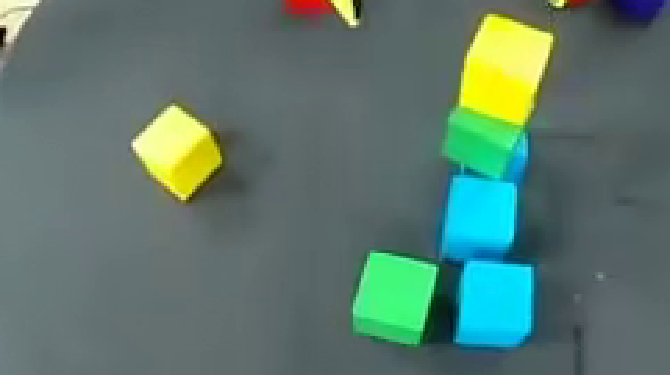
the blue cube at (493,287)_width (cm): 3
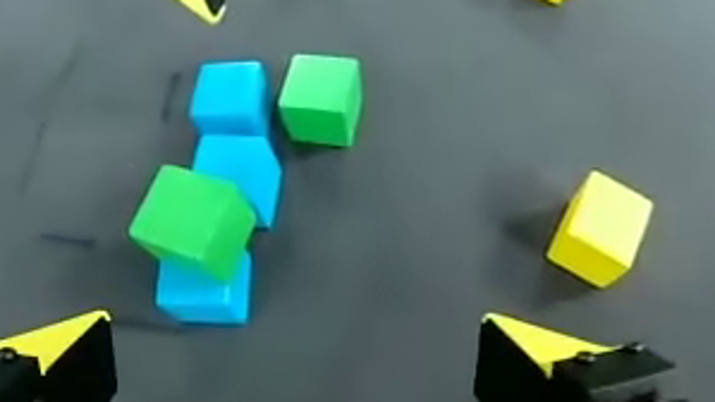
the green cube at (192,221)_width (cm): 4
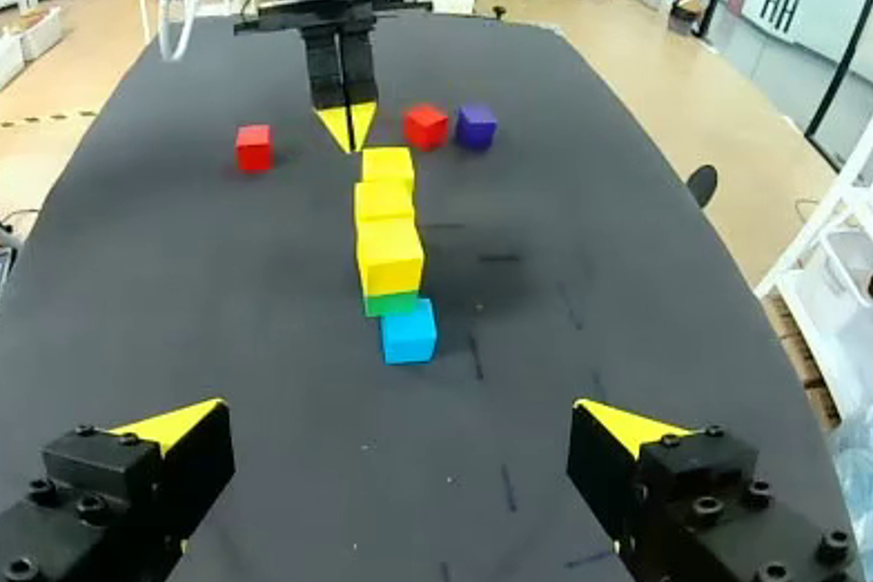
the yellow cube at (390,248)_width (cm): 3
